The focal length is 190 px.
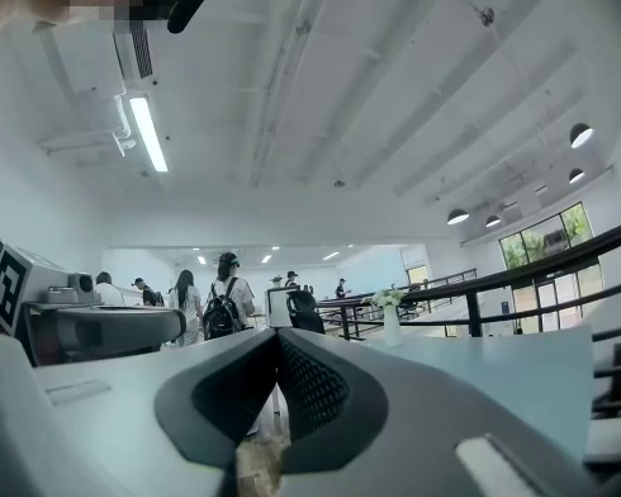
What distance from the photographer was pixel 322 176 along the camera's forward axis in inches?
165.14

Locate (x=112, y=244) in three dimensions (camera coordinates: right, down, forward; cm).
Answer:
(-372.2, -3.4, 249.7)

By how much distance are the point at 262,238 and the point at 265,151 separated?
1.64 meters

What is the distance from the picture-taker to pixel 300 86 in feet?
6.85

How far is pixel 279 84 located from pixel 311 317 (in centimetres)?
250.3

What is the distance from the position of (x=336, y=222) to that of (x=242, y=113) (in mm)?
2911

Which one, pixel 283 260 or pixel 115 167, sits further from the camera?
pixel 283 260

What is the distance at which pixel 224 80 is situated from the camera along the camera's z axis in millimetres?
1705

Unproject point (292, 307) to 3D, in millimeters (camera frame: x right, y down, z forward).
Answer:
(-135, 456, 1449)

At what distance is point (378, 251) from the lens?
19.448ft

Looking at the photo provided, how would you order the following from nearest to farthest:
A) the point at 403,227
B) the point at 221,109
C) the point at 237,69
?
the point at 237,69, the point at 221,109, the point at 403,227

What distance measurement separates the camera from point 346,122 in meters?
2.71

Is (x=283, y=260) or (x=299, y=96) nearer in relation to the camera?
(x=299, y=96)

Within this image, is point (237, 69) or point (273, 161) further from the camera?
point (273, 161)

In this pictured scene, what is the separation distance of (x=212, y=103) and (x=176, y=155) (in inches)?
47.82

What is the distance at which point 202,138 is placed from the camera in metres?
2.44

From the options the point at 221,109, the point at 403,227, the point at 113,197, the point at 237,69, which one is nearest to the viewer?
the point at 237,69

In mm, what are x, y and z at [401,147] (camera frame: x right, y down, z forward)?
(1877, -1985, 3485)

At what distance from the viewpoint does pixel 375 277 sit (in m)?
5.67

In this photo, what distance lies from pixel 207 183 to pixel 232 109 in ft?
5.85

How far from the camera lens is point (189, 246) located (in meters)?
3.10

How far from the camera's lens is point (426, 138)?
131.44 inches

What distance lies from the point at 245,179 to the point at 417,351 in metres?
3.76
